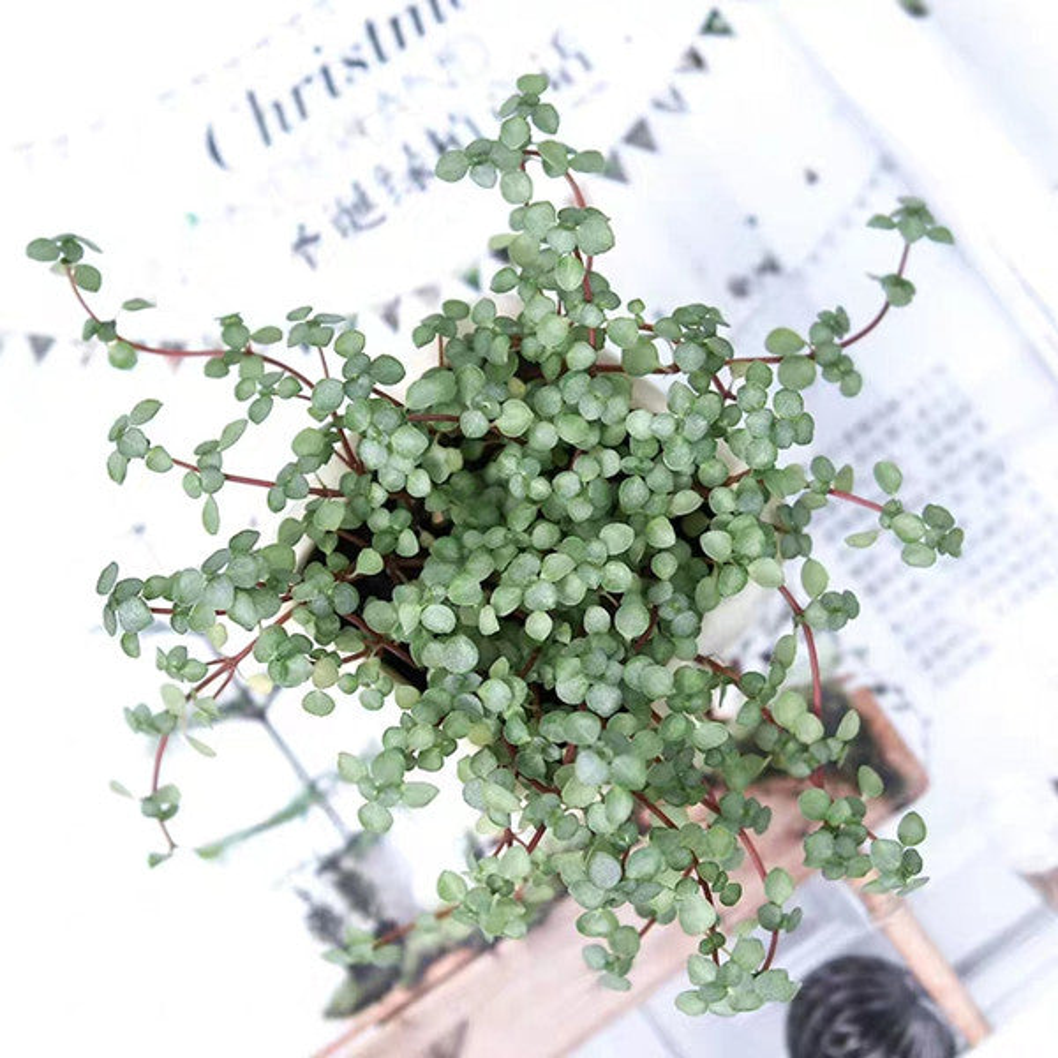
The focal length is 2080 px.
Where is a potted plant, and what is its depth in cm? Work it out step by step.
Location: (536, 582)
Edges: (78, 237), (875, 886)
Apparent size = √((875 - 78)² + (886 - 237)²) = 1028 px
Physical size ≈ 20.3 cm
Distance from the camera = focal length · physical size / apparent size = 2080 · 20.3 / 1028 = 41.1 cm
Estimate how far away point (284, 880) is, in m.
0.51
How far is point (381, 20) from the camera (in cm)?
51.3
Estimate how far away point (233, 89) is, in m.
0.51
